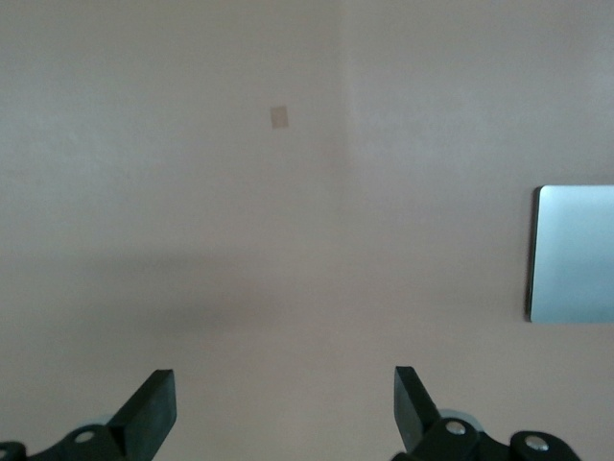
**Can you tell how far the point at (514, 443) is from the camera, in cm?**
9.7 centimetres

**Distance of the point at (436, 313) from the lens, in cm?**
56.9 centimetres

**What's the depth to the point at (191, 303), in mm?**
562 millimetres

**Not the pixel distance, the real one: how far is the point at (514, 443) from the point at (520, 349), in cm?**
56.9 centimetres

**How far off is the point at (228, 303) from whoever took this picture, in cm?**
56.3 centimetres

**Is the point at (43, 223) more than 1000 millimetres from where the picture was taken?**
No

